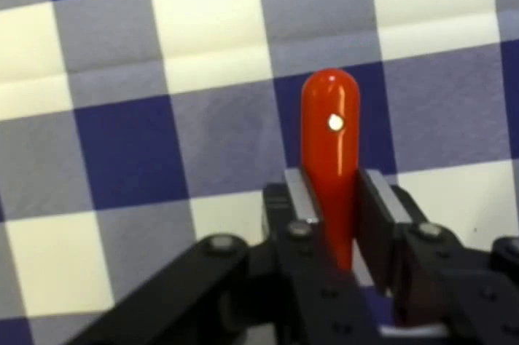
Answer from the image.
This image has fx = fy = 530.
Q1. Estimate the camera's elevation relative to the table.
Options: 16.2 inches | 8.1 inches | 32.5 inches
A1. 8.1 inches

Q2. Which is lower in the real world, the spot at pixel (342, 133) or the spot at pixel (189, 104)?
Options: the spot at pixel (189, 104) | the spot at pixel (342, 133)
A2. the spot at pixel (189, 104)

